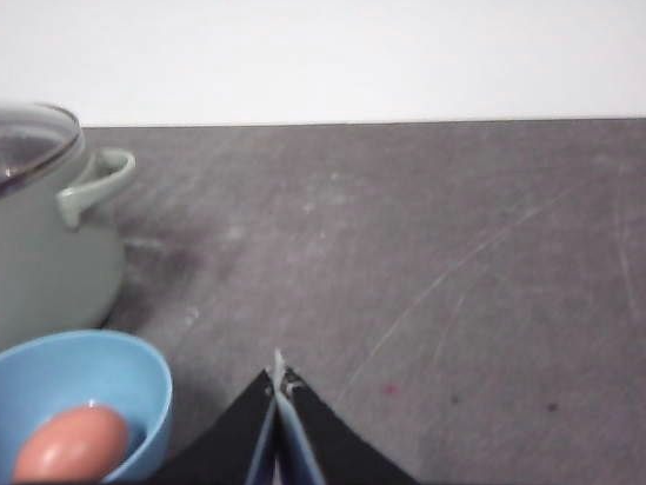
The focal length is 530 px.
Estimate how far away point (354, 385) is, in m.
0.327
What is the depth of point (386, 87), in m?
0.724
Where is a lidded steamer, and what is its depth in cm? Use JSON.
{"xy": [5, 263], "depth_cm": 29.1}
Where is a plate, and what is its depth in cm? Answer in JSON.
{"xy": [47, 404], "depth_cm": 30.3}
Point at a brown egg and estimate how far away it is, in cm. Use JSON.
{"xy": [73, 443], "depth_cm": 26.3}
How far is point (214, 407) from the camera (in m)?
0.323
